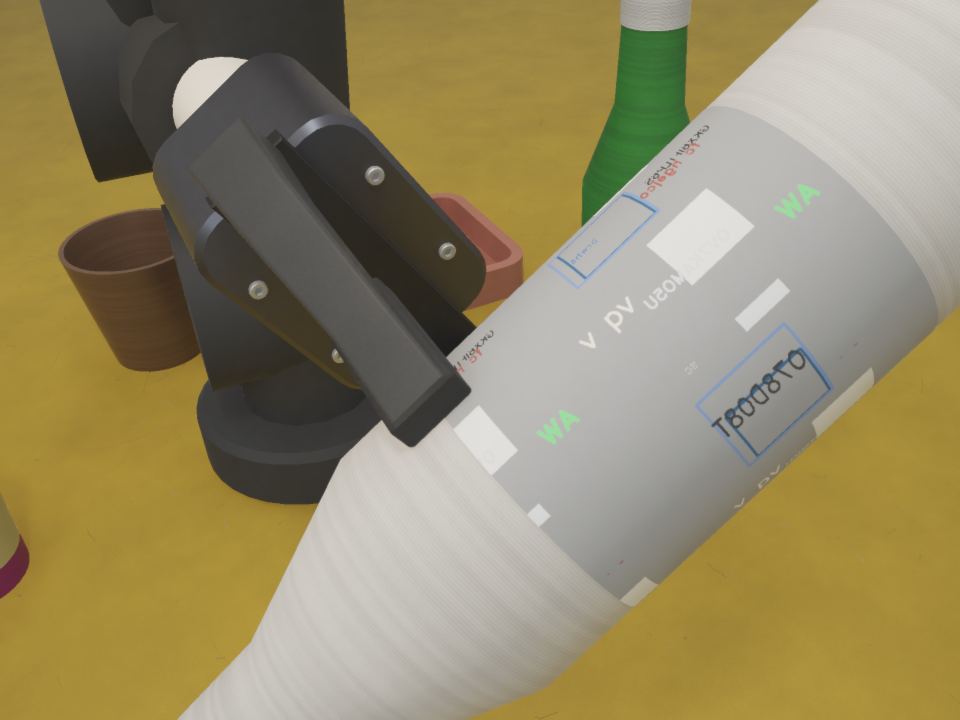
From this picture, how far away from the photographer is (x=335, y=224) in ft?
0.766

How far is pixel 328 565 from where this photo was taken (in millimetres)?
165

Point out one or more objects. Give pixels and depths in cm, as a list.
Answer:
- cup (132, 297): 53.3 cm

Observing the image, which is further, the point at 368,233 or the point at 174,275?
the point at 174,275

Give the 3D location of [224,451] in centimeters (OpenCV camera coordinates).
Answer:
(-12.8, 4.6, 46.2)

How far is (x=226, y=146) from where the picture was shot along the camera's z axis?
0.205 meters

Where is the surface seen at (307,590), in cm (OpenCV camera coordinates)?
(-3.1, 4.2, 16.8)

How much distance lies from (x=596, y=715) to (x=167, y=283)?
13.45 inches

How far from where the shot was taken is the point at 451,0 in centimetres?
126.4

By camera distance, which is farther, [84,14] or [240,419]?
[240,419]

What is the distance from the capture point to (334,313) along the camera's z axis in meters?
0.175

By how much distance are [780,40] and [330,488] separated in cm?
11.9

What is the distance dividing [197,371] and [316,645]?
0.437 m

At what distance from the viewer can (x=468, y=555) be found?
0.503 ft

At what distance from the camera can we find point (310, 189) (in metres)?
0.225

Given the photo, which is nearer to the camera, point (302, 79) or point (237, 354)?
point (302, 79)

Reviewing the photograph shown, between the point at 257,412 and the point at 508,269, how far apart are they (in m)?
0.212

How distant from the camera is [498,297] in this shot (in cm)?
62.3
